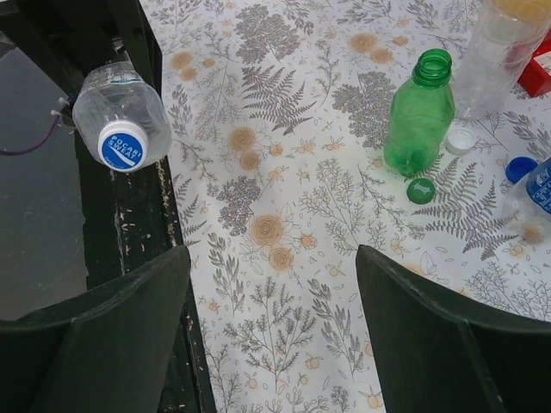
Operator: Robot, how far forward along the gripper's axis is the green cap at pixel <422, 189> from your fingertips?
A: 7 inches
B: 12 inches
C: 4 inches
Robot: A
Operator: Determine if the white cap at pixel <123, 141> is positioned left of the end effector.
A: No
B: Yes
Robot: B
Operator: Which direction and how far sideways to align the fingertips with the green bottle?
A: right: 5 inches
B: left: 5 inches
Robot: A
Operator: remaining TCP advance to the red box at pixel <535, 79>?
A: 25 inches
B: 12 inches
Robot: B
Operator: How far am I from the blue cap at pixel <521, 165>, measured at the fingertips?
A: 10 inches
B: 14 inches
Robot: B
